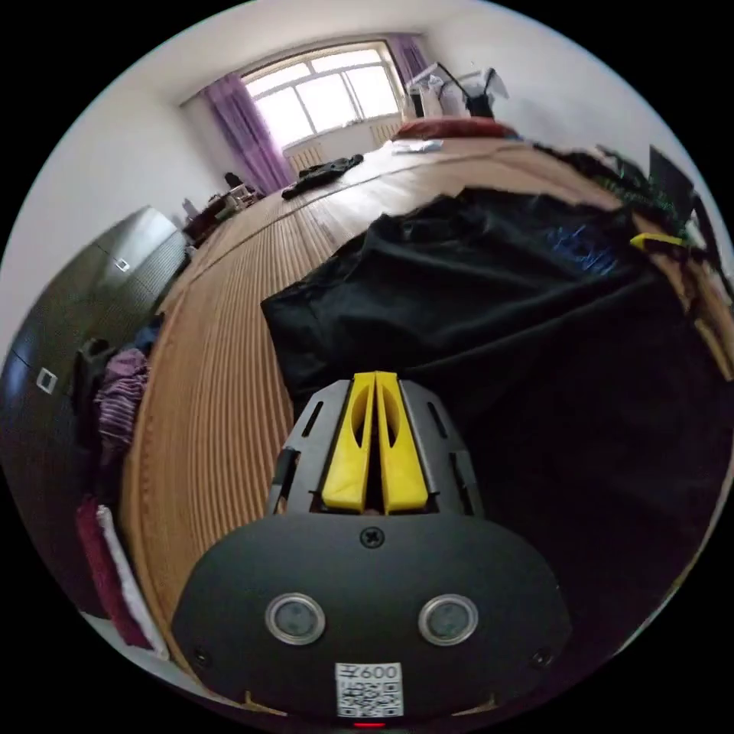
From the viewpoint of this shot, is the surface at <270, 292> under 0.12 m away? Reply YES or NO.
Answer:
NO
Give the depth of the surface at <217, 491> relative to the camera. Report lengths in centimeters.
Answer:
Approximately 16.3 cm
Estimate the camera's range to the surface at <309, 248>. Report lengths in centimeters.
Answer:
Approximately 32.5 cm
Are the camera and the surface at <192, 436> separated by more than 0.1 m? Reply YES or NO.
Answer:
YES
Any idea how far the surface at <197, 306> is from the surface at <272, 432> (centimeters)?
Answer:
Approximately 42.8 cm
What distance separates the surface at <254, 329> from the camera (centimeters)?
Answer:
Approximately 26.0 cm
